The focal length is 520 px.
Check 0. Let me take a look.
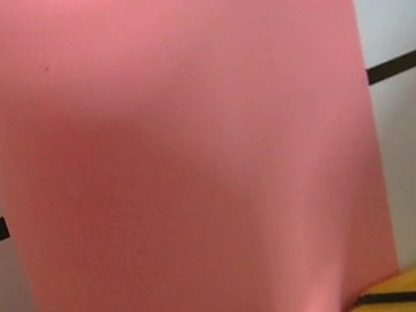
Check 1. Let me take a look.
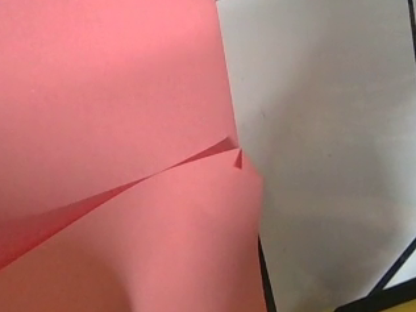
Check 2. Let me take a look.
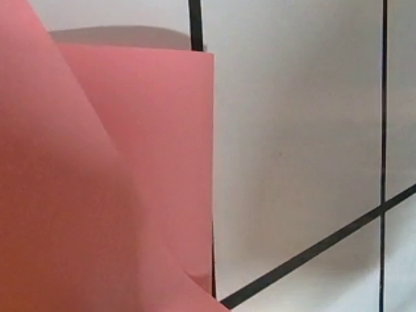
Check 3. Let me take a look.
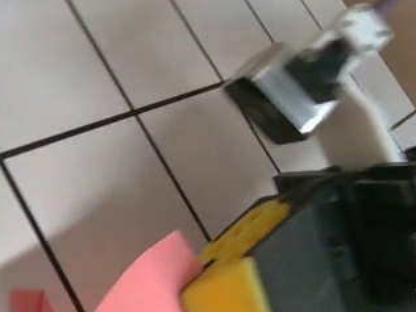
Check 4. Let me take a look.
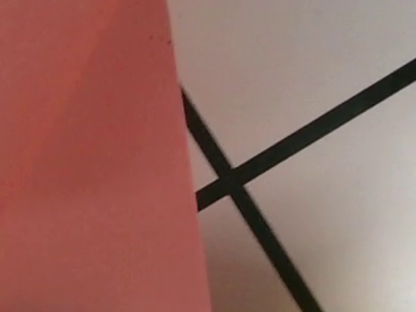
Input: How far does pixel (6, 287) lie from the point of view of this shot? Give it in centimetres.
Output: 11.1 cm
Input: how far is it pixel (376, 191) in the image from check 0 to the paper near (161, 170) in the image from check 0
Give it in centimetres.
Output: 5.9 cm
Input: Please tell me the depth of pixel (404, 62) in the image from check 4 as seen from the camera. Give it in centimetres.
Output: 11.4 cm
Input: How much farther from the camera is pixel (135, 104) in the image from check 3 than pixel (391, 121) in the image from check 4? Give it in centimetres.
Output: 21.4 cm
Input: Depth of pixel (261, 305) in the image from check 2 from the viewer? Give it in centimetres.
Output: 14.2 cm
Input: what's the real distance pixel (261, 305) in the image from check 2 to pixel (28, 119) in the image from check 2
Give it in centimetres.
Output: 9.0 cm
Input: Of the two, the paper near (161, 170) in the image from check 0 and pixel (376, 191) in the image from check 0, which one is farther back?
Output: pixel (376, 191) in the image from check 0
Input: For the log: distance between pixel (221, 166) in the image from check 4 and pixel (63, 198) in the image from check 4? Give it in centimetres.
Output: 3.5 cm
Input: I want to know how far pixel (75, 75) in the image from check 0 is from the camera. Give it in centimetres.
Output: 8.8 cm
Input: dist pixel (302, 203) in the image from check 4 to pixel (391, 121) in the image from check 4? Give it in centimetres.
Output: 2.5 cm
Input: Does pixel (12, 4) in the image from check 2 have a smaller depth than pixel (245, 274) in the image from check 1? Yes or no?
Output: yes
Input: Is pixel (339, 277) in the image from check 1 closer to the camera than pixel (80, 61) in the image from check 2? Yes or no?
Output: no
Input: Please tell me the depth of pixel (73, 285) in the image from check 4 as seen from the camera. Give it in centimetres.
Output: 11.1 cm
